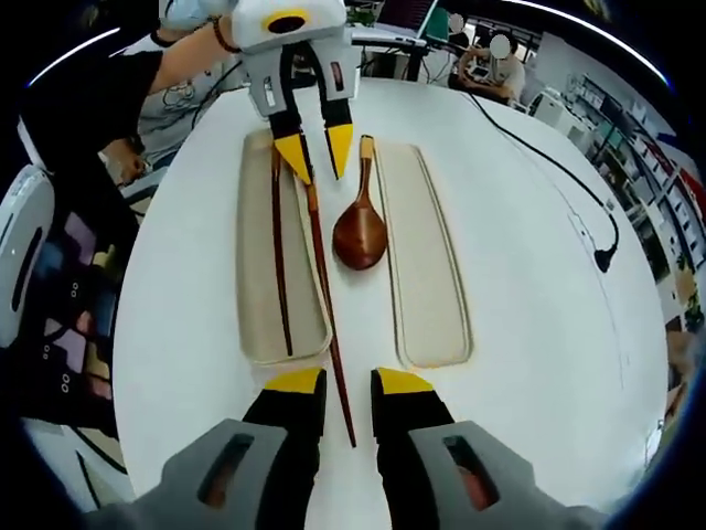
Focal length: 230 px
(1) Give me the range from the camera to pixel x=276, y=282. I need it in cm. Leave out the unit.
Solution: 15.6
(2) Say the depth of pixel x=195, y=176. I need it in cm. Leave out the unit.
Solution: 21.1
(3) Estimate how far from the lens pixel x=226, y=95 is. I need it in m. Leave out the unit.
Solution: 0.351
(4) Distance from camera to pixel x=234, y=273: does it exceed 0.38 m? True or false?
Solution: False.
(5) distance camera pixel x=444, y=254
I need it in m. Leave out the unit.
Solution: 0.176
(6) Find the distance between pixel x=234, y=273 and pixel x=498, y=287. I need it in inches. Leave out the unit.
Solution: 8.2
